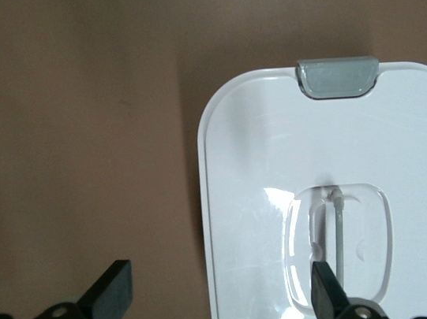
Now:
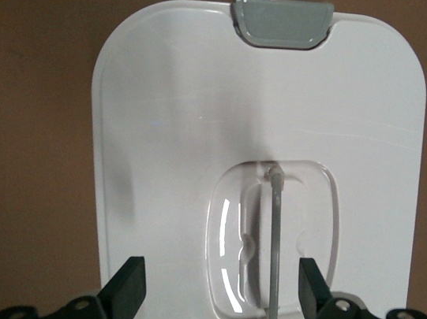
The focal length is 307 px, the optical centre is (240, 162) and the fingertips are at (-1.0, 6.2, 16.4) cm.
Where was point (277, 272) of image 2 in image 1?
[342, 273]
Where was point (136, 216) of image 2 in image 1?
[233, 231]
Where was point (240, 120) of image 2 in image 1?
[306, 156]
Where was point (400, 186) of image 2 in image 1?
out of view
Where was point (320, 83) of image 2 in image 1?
[370, 122]
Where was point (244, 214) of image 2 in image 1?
[312, 228]
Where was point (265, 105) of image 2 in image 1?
[326, 143]
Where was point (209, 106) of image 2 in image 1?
[283, 148]
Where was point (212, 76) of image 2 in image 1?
[284, 125]
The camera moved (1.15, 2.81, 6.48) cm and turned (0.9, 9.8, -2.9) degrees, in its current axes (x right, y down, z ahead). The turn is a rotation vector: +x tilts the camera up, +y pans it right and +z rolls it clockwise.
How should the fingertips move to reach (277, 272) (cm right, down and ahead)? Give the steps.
In image 1: (342, 273)
Lens distortion: small
Without the rotation = (342, 273) rotated by (-0.9, -9.8, 2.9) degrees = (281, 278)
Parallax in y = 278 − 272 = 6 px, too small to triangulate
Depth by eye ≈ 21.7 cm
Right of the camera = (x − centre x) × depth / focal length = (277 − 240) × 21.7 / 307 = 2.6 cm
Down from the camera = (y − centre y) × depth / focal length = (272 − 162) × 21.7 / 307 = 7.8 cm
From the fingertips = (right, down, depth) − fingertips = (2.6, 7.8, 21.7) − (-1.0, 6.2, 16.4) = (3.6, 1.6, 5.3) cm
If I closed now, would that point be between the fingertips? no
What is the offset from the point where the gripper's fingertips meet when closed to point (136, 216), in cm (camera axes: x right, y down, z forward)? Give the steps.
In image 1: (233, 231)
Lens distortion: small
Without the rotation = (233, 231) rotated by (-0.9, -9.8, 2.9) degrees = (176, 236)
Parallax in x = 176 − 136 = 40 px
Pixels from centre = 176 − 240 = -64 px
Depth = (focal length × move right − pixels from centre × move ahead) / parallax = (307 × 1.15 − (-64) × 6.48) / 40 = (353.05 − (-414.72)) / 40 = 767.77 / 40 = 19.2 cm
Right of the camera = (x − centre x) × depth / focal length = (136 − 240) × 19.2 / 307 = -6.5 cm
Down from the camera = (y − centre y) × depth / focal length = (216 − 162) × 19.2 / 307 = 3.4 cm
From the fingertips = (right, down, depth) − fingertips = (-6.5, 3.4, 19.2) − (-1.0, 6.2, 16.4) = (-5.5, -2.8, 2.8) cm
If I closed now, would that point be between the fingertips? no
